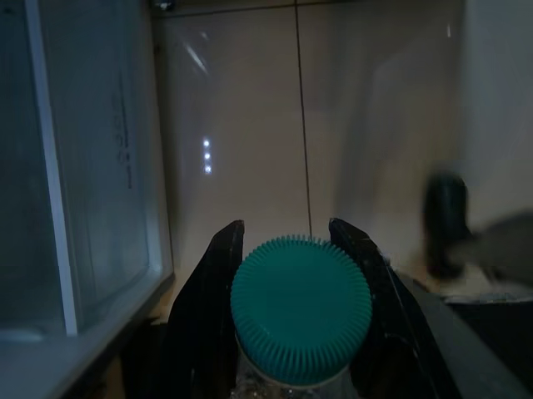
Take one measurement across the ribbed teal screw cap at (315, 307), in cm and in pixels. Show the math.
True size ≈ 2.9 cm
Endpoints: (234, 321), (370, 299)
Size in the image = √((370 - 234)² + (321 - 299)²) = 138 px
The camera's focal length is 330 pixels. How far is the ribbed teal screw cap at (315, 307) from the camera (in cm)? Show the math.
Distance = focal length · true size / size in the image = 330 · 2.9 / 138 = 6.9 cm
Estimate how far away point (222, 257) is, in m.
0.083
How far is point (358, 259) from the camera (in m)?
0.080
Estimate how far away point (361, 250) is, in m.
0.083
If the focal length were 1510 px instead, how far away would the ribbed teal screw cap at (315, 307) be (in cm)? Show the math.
Distance = focal length · true size / size in the image = 1510 · 2.9 / 138 = 31.7 cm
